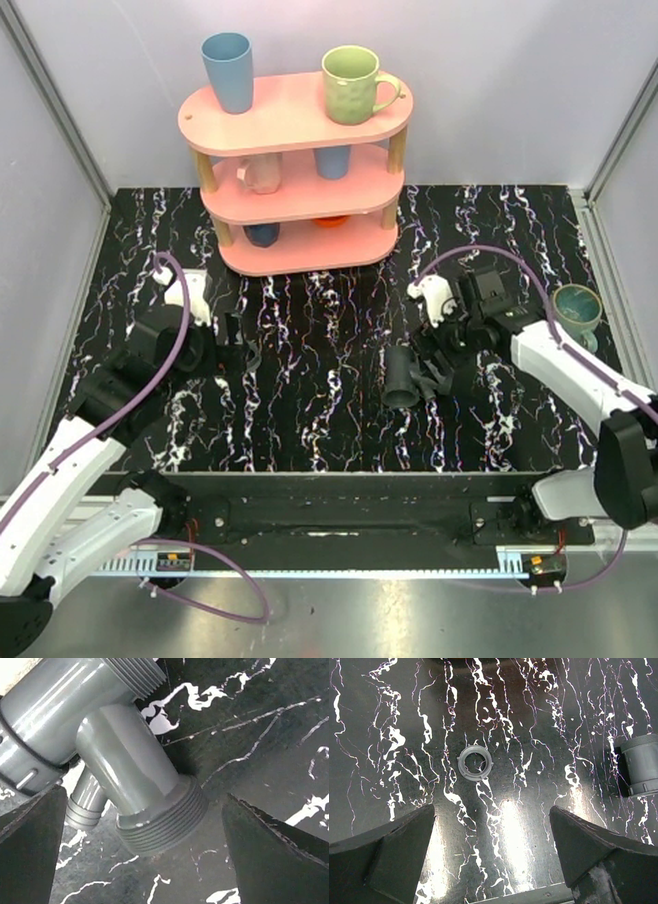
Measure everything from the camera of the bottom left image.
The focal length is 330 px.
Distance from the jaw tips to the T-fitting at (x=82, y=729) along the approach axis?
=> Around 3.8 cm
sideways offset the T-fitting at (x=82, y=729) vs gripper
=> Left 3.0 cm
